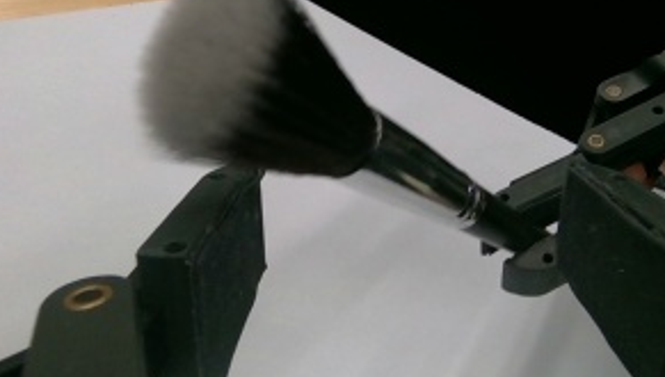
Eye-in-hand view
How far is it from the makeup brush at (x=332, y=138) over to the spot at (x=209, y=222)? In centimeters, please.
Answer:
2.5 centimetres
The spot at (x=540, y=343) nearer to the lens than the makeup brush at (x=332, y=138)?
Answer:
nope
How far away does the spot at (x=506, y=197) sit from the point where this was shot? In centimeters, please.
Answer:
15.1 centimetres
